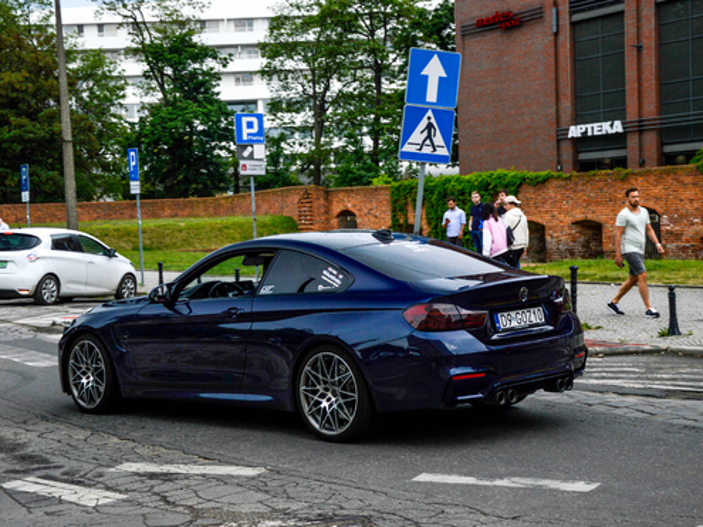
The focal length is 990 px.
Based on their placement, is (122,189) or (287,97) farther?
(122,189)

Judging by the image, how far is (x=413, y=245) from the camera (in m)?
7.33

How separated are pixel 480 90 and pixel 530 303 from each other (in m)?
34.3

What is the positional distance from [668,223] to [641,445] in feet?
81.5

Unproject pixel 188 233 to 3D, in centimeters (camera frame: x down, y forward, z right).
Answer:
(-147, 4900, -805)

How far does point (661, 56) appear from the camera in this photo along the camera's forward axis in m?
33.1

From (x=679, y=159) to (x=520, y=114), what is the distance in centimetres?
733

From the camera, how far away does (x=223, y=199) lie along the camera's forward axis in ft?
181

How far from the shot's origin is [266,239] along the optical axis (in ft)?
24.0

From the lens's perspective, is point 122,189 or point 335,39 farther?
point 122,189

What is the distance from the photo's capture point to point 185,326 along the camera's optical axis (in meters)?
7.52

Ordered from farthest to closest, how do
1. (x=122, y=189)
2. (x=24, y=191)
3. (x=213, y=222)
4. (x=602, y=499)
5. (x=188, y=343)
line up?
(x=122, y=189), (x=213, y=222), (x=24, y=191), (x=188, y=343), (x=602, y=499)

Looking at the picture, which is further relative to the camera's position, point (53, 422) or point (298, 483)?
point (53, 422)

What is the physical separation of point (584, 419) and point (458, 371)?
1583mm

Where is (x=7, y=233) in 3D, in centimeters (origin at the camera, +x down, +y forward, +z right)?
(-62, 2055, -709)

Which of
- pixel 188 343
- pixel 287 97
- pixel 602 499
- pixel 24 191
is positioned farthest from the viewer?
pixel 287 97

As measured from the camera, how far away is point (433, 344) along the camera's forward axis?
6116mm

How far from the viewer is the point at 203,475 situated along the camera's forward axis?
5.87m

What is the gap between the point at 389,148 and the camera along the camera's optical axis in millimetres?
54797

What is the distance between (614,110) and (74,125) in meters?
34.1

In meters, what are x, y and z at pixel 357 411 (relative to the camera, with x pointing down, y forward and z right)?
(0.96, 6.43, 0.04)

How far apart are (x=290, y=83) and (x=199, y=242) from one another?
14.5 m

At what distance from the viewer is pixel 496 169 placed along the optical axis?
3935 centimetres
